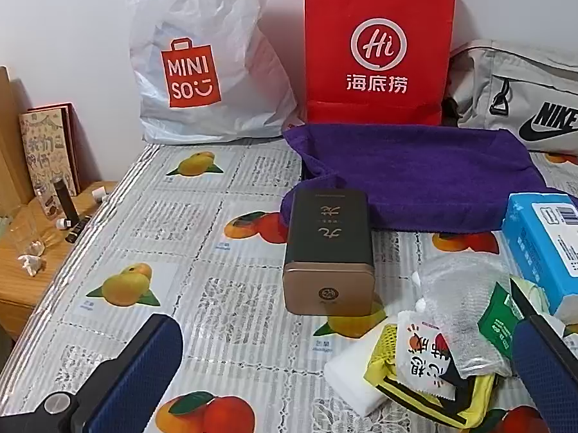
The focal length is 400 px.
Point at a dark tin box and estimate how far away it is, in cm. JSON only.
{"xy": [330, 248], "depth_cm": 35.2}
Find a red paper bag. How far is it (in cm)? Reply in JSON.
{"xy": [378, 49], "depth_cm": 57.5}
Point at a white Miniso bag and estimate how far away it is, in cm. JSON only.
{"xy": [201, 49], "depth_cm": 48.6}
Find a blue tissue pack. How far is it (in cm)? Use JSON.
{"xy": [561, 261], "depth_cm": 35.5}
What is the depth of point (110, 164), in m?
0.815
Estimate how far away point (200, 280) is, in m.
0.389
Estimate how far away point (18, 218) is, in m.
0.682
